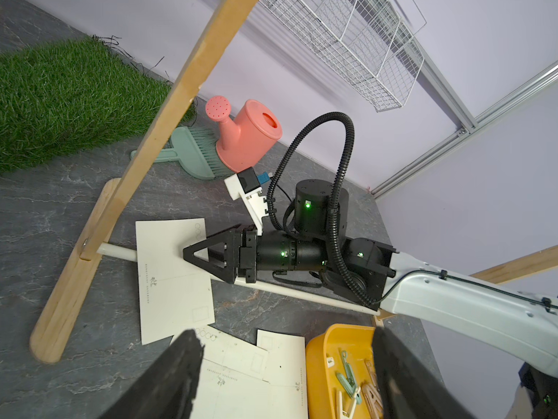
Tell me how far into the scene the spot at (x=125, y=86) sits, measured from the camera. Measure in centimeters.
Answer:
41.2 centimeters
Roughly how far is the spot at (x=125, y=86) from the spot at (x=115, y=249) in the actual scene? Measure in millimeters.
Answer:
269 millimeters
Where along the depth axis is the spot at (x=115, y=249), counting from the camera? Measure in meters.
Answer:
0.309 meters
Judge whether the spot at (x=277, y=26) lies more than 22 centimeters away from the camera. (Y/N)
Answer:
Y
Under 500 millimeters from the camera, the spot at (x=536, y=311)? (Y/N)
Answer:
Y
